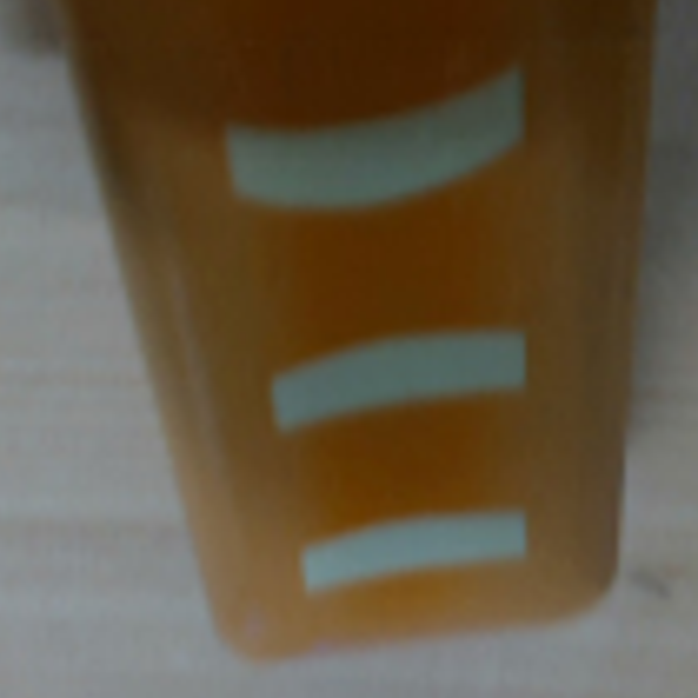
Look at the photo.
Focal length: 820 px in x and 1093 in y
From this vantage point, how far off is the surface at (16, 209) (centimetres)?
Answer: 9.0 centimetres.
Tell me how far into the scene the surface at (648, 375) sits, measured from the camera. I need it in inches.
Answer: 3.9 inches.
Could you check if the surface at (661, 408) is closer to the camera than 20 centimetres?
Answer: Yes.
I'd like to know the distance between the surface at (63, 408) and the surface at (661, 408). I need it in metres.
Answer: 0.073 metres.
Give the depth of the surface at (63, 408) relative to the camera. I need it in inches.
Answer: 4.0 inches.
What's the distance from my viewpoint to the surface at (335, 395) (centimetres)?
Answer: 6.7 centimetres.
